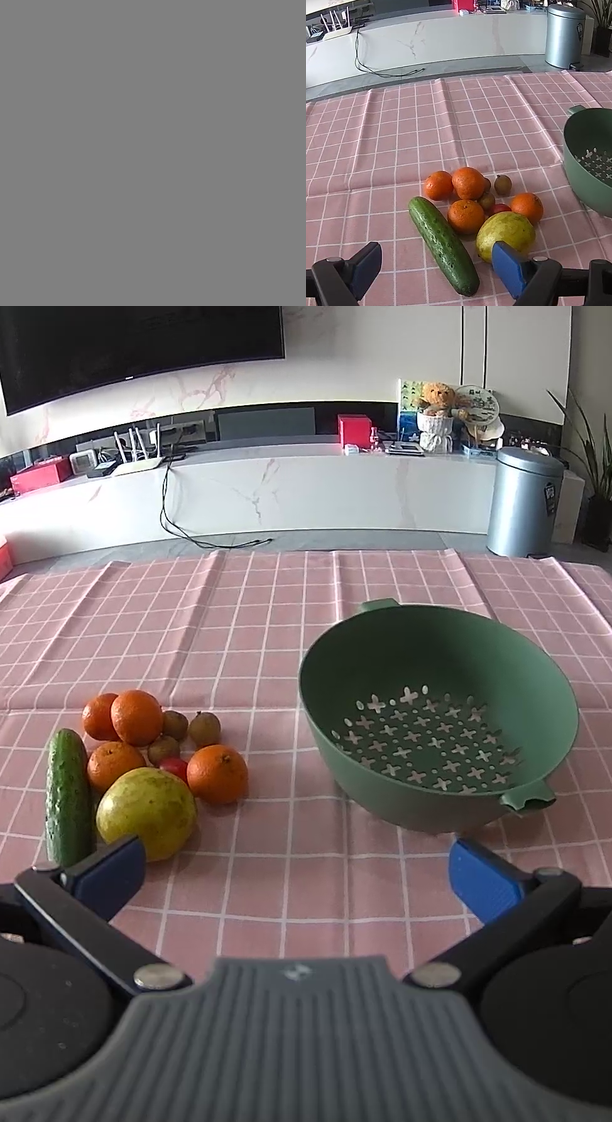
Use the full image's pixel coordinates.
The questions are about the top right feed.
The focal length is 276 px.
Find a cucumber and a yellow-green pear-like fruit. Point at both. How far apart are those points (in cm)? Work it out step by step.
Cucumber: pixel (442, 245), depth ≈ 30.7 cm
Yellow-green pear-like fruit: pixel (505, 233), depth ≈ 28.2 cm
Offset in the image plane ≈ 6.9 cm
Depth offset = 30.7 − 28.2 = 2.5 cm
Straight-line distance = √(offset in the image plane² + depth offset²) = √(6.9² + 2.5²) = 7.3 cm
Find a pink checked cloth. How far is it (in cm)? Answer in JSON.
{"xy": [361, 156], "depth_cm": 48.4}
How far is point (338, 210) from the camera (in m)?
0.40
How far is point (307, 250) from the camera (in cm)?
35.7
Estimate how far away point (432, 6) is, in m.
1.67
